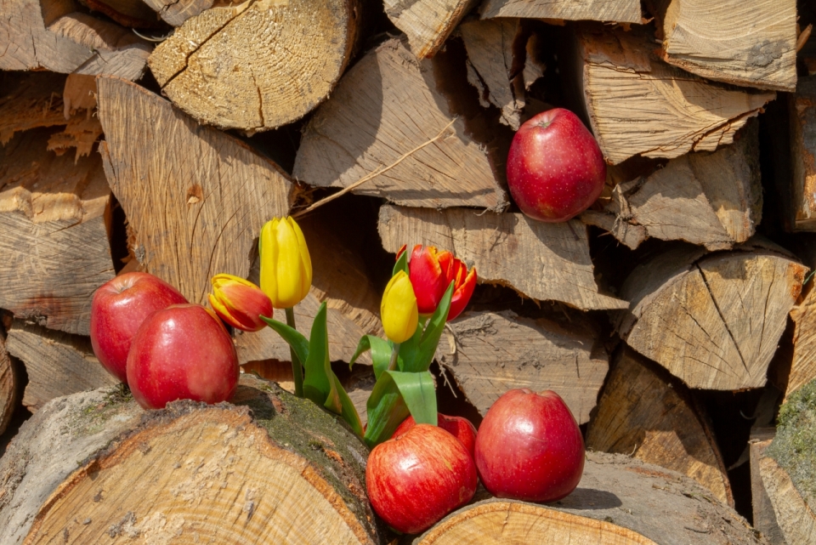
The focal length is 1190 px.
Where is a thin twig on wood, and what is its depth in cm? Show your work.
Pixel: (371, 173)
Endpoints: (295, 218), (455, 121)
Apparent span = √((455 - 295)² + (218 - 121)²) = 187 px
Real span ≈ 15.0 cm
Distance from the camera = focal length · real span / apparent span = 1190 · 15.0 / 187 = 95.5 cm
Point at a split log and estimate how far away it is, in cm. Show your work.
Pixel: (506, 251)
Endpoints: (380, 212), (626, 303)
Apparent span = √((626 - 380)² + (303 - 212)²) = 262 px
Real span ≈ 21.2 cm
Distance from the camera = focal length · real span / apparent span = 1190 · 21.2 / 262 = 96.3 cm
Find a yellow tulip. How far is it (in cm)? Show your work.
Pixel: (284, 263)
Endpoints: (280, 218), (289, 308)
Apparent span = √((289 - 280)² + (308 - 218)²) = 90 px
Real span ≈ 6.1 cm
Distance from the camera = focal length · real span / apparent span = 1190 · 6.1 / 90 = 80.7 cm
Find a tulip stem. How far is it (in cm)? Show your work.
Pixel: (294, 357)
Endpoints: (289, 307), (300, 396)
Apparent span = √((300 - 289)² + (396 - 307)²) = 90 px
Real span ≈ 6.7 cm
Distance from the camera = focal length · real span / apparent span = 1190 · 6.7 / 90 = 88.6 cm
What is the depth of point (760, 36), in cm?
85.4
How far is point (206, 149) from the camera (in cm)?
96.8
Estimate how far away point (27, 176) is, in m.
1.044
